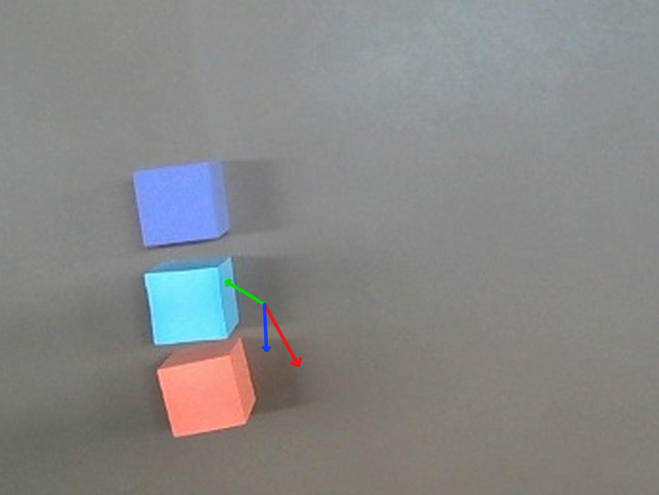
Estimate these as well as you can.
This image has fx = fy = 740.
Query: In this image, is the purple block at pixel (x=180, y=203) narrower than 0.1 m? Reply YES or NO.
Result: YES.
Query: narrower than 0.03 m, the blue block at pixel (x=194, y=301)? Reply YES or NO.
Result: NO.
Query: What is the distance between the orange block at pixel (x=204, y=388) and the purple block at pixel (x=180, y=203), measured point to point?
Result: Best guess: 0.15 m.
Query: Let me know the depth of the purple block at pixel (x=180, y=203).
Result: Estimated at 0.58 m.
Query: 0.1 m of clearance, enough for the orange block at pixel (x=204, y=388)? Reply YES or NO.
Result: YES.
